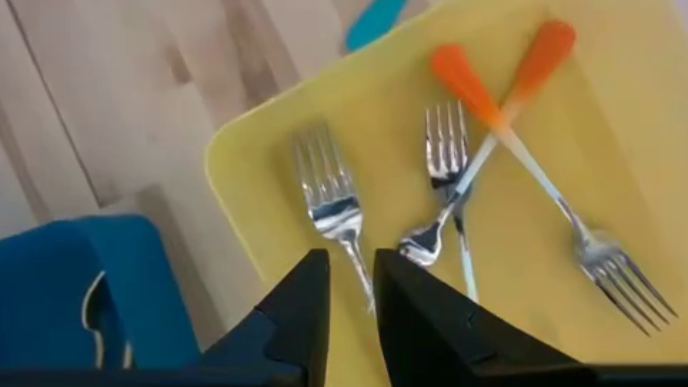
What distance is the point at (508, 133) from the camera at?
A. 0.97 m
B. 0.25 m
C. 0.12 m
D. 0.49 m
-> B
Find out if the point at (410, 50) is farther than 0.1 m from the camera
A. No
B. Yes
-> B
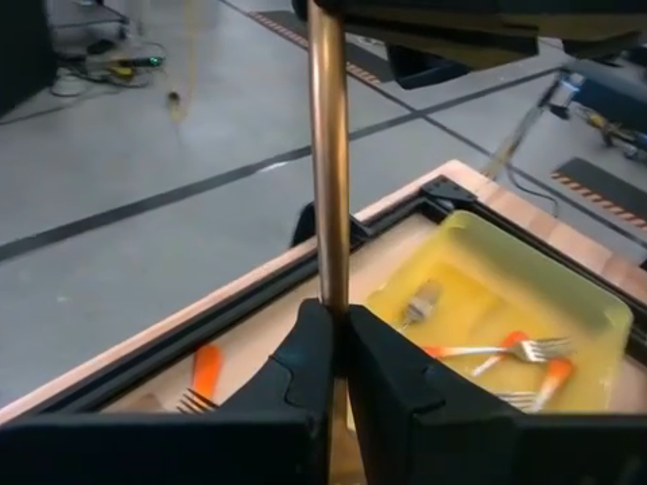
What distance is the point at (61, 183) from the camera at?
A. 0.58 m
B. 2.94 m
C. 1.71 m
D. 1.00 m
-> C
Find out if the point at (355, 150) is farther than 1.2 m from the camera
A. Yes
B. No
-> A
